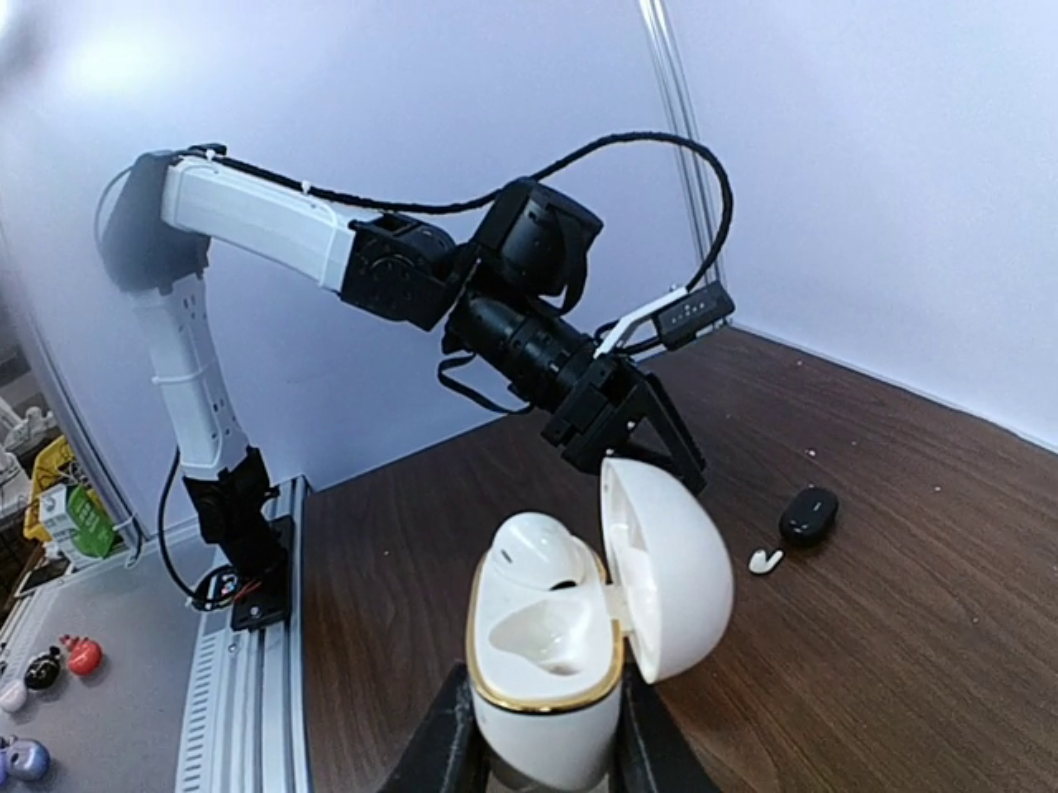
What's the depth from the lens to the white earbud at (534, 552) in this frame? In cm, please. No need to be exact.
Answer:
9
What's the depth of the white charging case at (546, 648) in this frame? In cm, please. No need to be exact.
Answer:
8
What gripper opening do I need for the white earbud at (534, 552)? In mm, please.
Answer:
15
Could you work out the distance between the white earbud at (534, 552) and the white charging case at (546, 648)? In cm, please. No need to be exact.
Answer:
2
